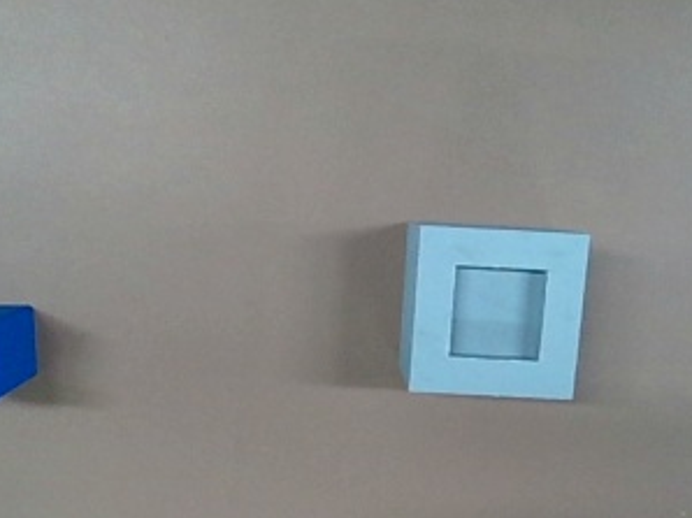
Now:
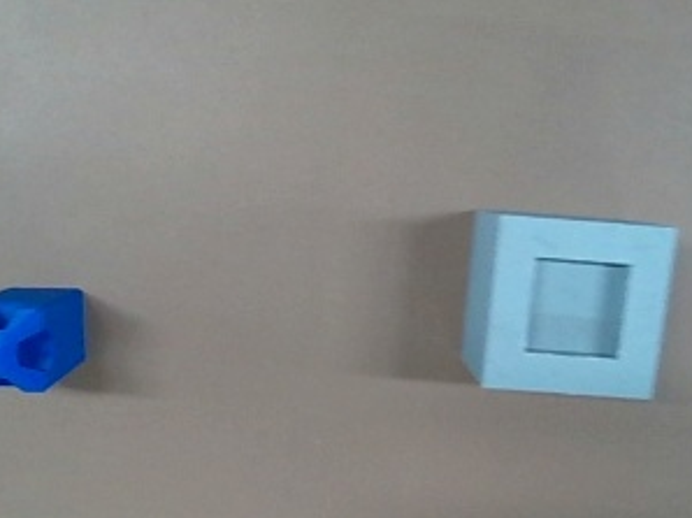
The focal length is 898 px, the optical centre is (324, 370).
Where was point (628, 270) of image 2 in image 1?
[544, 276]
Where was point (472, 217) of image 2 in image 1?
[404, 229]
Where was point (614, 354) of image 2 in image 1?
[535, 356]
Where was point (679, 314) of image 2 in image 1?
[608, 319]
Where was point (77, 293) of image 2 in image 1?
[28, 310]
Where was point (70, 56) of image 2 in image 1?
[16, 84]
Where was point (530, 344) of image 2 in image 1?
[454, 349]
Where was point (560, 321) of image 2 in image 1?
[483, 326]
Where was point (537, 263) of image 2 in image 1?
[457, 271]
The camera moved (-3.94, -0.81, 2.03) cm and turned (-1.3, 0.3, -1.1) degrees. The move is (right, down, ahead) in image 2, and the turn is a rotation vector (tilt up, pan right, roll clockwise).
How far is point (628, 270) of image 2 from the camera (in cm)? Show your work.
Same point in image 1: (544, 276)
Lens distortion: small
Without the rotation = (544, 276) rotated by (1.3, -0.3, 1.1) degrees = (542, 260)
Disparity in x = 542 - 628 = -86 px
Pixels from centre = 542 - 324 = 218 px
Depth = (focal length · move right - pixels from centre · move ahead) / disparity = (898 · (-3.94) - 218 · 2.03) / (-86) = (-3538.12 - 442.54) / (-86) = -3980.66 / (-86) = 46.3 cm
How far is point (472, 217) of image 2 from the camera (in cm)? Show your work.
Same point in image 1: (404, 229)
Lens distortion: small
Without the rotation = (404, 229) rotated by (1.3, -0.3, 1.1) degrees = (402, 210)
Disparity in x = 402 - 472 = -70 px
Pixels from centre = 402 - 324 = 78 px
Depth = (focal length · move right - pixels from centre · move ahead) / disparity = (898 · (-3.94) - 78 · 2.03) / (-70) = (-3538.12 - 158.34) / (-70) = -3696.46 / (-70) = 52.8 cm
